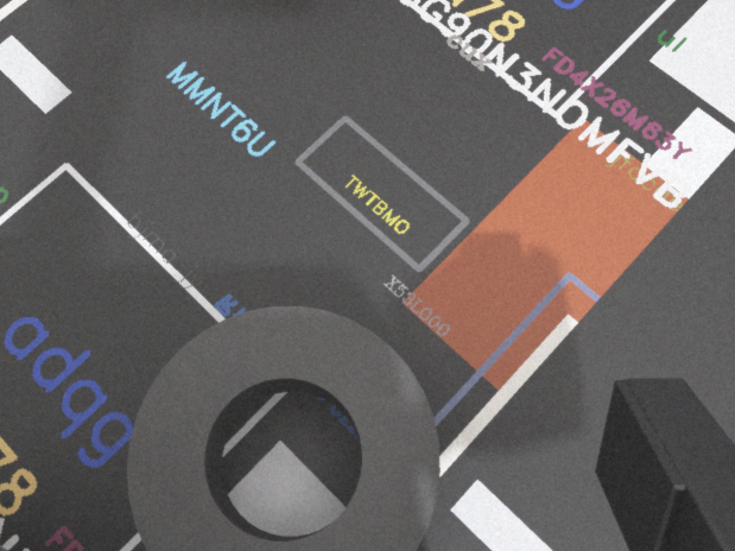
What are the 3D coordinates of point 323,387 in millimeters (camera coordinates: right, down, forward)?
(-9, 23, 144)

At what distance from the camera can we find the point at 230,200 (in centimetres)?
17.7

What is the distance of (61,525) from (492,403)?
0.101 m

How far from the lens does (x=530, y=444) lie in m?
0.159

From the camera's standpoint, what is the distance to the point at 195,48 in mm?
191

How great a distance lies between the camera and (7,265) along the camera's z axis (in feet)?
0.562

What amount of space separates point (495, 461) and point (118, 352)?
9.3 cm

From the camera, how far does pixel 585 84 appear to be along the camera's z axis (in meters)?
0.189

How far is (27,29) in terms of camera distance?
193mm

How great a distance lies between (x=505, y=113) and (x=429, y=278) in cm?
5.1

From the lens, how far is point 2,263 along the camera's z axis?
0.171m

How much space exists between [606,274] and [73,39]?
157 mm

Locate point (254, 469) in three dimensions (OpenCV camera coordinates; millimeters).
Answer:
(-26, 44, 157)

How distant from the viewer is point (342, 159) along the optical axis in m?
0.181

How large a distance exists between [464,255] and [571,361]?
0.117 feet

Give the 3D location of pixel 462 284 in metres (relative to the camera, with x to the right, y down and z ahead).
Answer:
(0.023, 0.002, 0.171)

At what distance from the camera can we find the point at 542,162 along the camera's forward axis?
18.2cm
